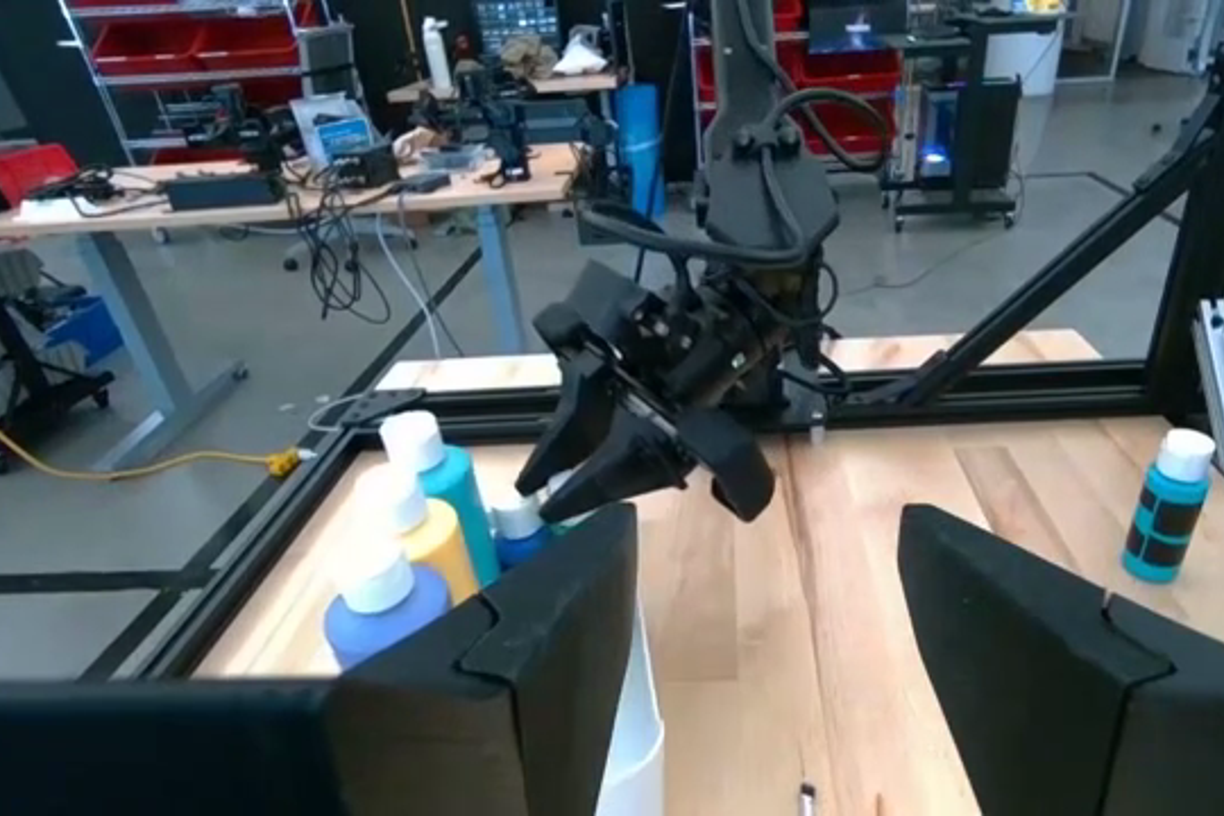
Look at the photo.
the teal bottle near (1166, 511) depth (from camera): 44.9 cm.
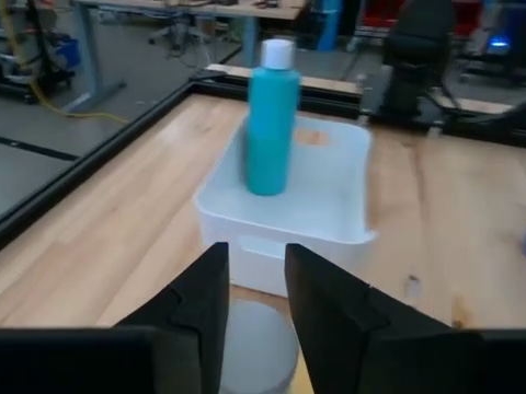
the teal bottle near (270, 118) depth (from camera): 35.1 cm.
